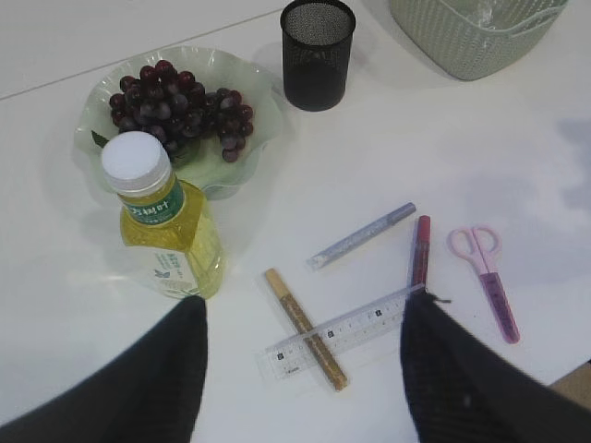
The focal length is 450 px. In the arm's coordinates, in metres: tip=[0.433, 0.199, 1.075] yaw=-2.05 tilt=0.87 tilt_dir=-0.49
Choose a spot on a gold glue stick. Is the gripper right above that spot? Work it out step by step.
Gold glue stick: pixel (305, 327)
Going straight down, the gripper lands at: (293, 416)
Error right in the image ≈ 0.010 m
Error up in the image ≈ 0.076 m
Image right, in the arm's axes = (cos(yaw), sin(yaw)) = (cos(-2.05), sin(-2.05)) = (-0.461, -0.887)
Image up, in the arm's axes = (-sin(yaw), cos(yaw)) = (0.887, -0.461)
Move = error right * image right + error up * image up = 0.010 * (-0.461, -0.887) + 0.076 * (0.887, -0.461) = (0.063, -0.044) m
Target = tip + move = (0.433, 0.199) + (0.063, -0.044) = (0.496, 0.155) m
Length of the move = sqrt(0.063^2 + (-0.044)^2) = 0.077 m
Lined up (within 0.02 m)? 0.077 >= 0.02, so no
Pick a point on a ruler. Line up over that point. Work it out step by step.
Ruler: pixel (369, 323)
Going straight down, the gripper lands at: (293, 416)
Error right in the image ≈ 0.072 m
Error up in the image ≈ 0.081 m
Image right, in the arm's axes = (cos(yaw), sin(yaw)) = (cos(-2.05), sin(-2.05)) = (-0.461, -0.887)
Image up, in the arm's axes = (-sin(yaw), cos(yaw)) = (0.887, -0.461)
Move = error right * image right + error up * image up = 0.072 * (-0.461, -0.887) + 0.081 * (0.887, -0.461) = (0.039, -0.101) m
Target = tip + move = (0.433, 0.199) + (0.039, -0.101) = (0.472, 0.098) m
Length of the move = sqrt(0.039^2 + (-0.101)^2) = 0.108 m
Lined up already (within 0.02 m)? 0.108 >= 0.02, so no
